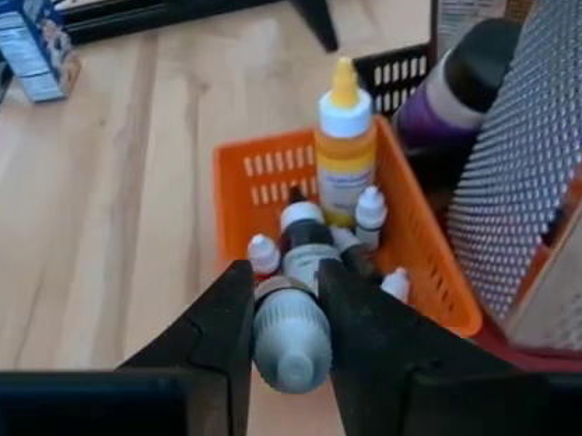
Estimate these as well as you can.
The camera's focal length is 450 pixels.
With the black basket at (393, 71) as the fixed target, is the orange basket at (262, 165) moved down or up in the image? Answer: up
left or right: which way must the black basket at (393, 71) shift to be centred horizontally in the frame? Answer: left
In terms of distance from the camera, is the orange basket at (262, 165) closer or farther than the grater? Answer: farther
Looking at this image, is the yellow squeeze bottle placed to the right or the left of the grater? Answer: left
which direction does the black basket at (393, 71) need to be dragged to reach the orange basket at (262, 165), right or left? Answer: left
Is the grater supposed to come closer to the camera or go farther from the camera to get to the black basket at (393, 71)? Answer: farther
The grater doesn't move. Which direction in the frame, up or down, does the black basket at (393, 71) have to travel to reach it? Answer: down
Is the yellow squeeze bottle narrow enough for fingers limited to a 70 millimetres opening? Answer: yes
